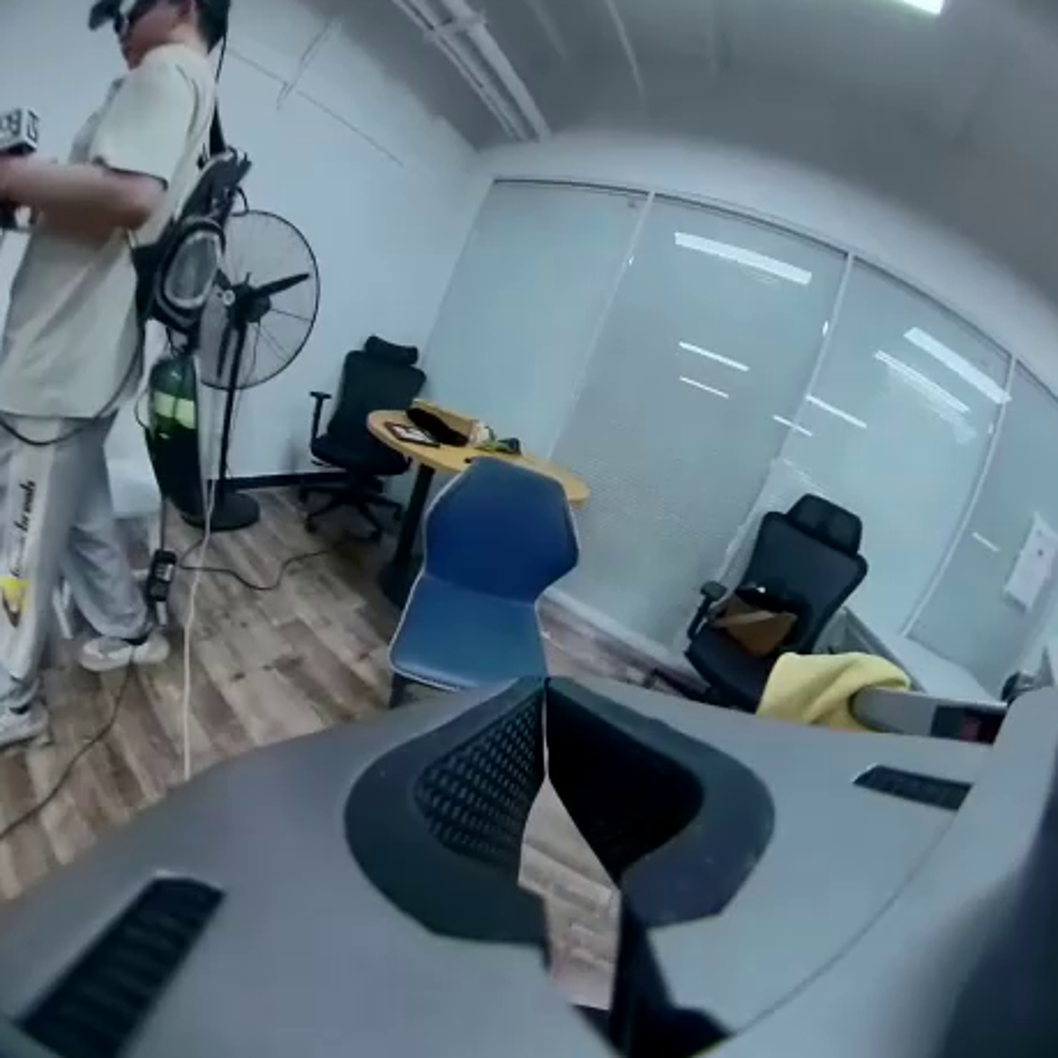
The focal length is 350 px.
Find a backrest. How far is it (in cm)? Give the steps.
Location: (501, 531)
Endpoints: (432, 508), (577, 551)
Span in the image = √((577 - 432)² + (551 - 508)²) = 151 px
Actual span ≈ 43.0 cm
Distance from the camera = focal length × actual span / span in the image = 350 × 43.0 / 151 = 99.7 cm
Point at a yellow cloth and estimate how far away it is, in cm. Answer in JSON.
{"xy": [807, 690], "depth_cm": 18.1}
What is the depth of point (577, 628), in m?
1.804
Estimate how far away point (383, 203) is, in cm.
148.1
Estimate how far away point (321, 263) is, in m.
1.431
